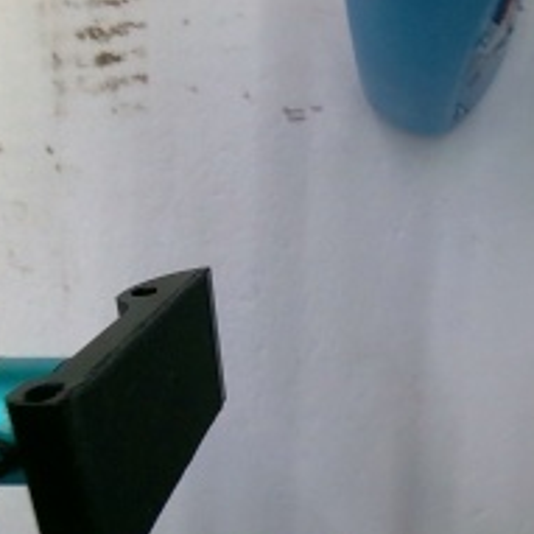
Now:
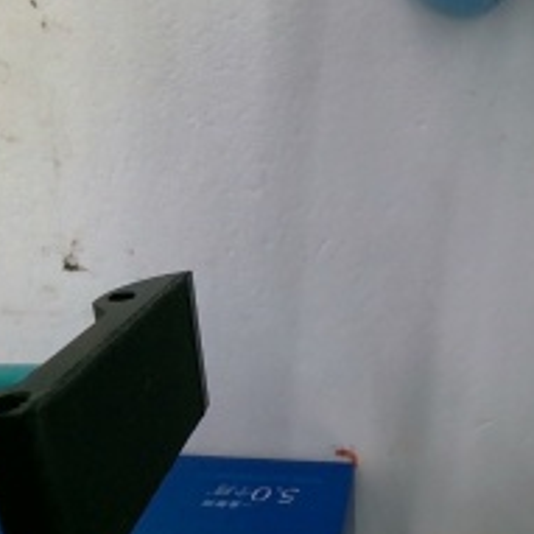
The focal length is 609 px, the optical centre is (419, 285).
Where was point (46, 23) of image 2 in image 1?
[59, 166]
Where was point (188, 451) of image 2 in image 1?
out of view
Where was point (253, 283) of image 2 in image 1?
[249, 388]
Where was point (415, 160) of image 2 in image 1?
[395, 263]
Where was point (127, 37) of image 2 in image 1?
[131, 173]
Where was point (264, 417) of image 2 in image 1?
[264, 522]
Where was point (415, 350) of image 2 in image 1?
[408, 443]
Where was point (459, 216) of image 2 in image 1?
[440, 312]
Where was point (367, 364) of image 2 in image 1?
[363, 460]
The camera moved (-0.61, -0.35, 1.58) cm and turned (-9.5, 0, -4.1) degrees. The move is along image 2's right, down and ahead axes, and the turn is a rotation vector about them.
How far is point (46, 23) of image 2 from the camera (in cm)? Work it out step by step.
Match in image 1: (59, 166)
Lens distortion: small
With the camera's turn undone = (59, 166) rotated by (9.5, 0, 4.1) degrees = (54, 29)
Disparity in x = 54 - 46 = 8 px, too small to triangulate
Estimated depth: about 22.1 cm
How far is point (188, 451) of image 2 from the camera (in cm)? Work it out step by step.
Match in image 1: out of view, so can't triangulate
Estimated depth: about 25.5 cm
